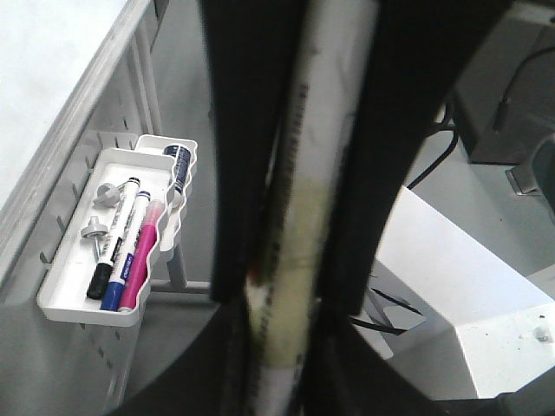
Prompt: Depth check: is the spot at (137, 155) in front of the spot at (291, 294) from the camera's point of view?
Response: No

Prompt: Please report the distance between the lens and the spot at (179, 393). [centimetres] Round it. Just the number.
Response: 7

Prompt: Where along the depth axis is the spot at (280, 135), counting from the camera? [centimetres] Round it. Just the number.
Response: 8

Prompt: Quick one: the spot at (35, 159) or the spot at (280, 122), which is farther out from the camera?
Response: spot at (35, 159)

